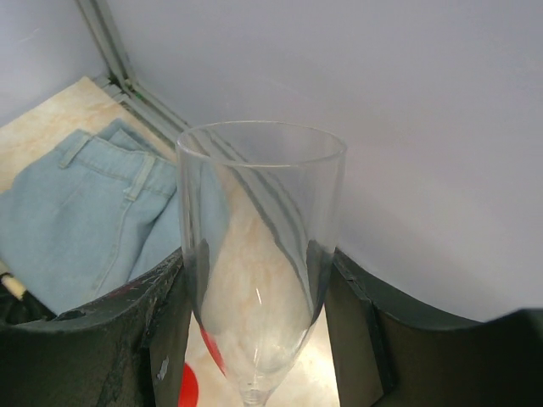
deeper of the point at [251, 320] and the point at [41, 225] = point at [41, 225]
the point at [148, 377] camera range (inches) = 3.2
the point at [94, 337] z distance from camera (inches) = 2.2
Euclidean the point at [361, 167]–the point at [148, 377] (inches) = 11.0
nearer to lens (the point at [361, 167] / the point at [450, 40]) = point at [450, 40]
